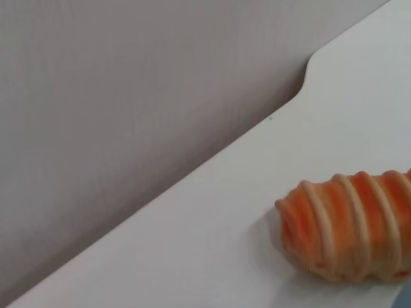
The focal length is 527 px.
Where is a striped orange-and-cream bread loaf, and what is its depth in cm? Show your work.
Pixel: (386, 224)
Edge pixels: (394, 171), (401, 280)
Apparent span = √((401 − 394)² + (280 − 171)²) = 109 px
True span ≈ 6.3 cm
Distance = focal length × true span / apparent span = 527 × 6.3 / 109 = 30.5 cm
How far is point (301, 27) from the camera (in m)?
0.406
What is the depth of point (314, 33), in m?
0.426
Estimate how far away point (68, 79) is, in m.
0.265
